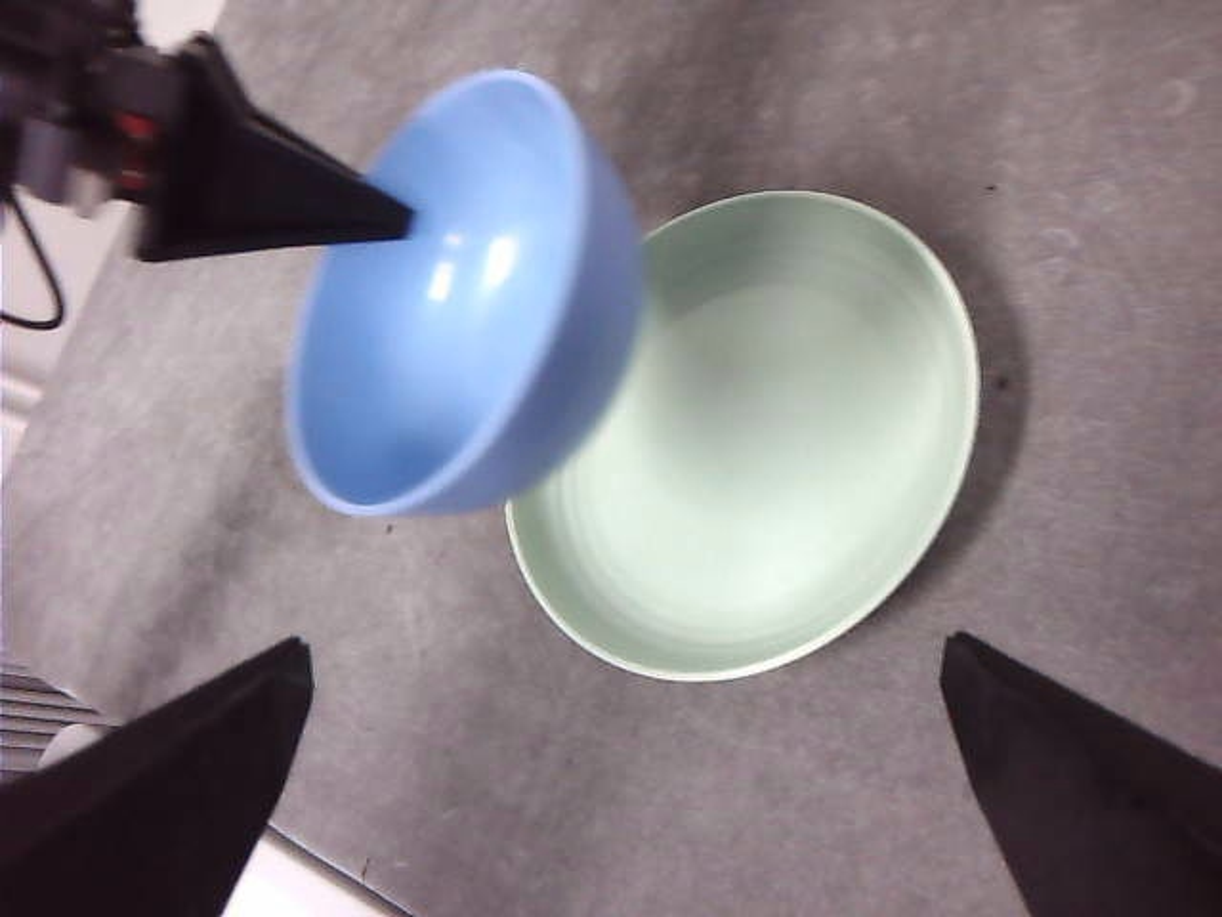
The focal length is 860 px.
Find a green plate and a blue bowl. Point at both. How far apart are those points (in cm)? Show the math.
Green plate: at (770, 469), depth ≈ 33.3 cm
Blue bowl: at (461, 358), depth ≈ 33.2 cm
Offset in the image plane ≈ 12.7 cm
Depth offset = 33.3 - 33.2 = 0.1 cm
Distance = sqrt(offset in the image plane^2 + depth offset^2) = sqrt(12.7^2 + 0.1^2) = 12.7 cm
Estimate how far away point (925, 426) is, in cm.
30.5
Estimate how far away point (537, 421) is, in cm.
24.1
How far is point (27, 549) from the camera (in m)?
0.65
